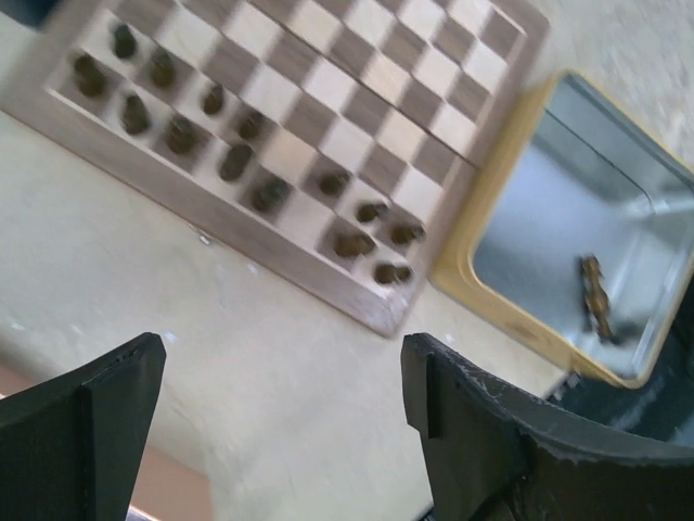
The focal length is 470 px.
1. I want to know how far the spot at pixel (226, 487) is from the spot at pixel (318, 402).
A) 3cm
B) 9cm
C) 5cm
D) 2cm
B
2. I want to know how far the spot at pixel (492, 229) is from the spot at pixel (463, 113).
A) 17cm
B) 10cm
B
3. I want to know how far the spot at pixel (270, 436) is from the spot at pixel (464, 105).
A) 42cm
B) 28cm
B
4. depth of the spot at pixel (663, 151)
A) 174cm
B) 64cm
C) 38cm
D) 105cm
C
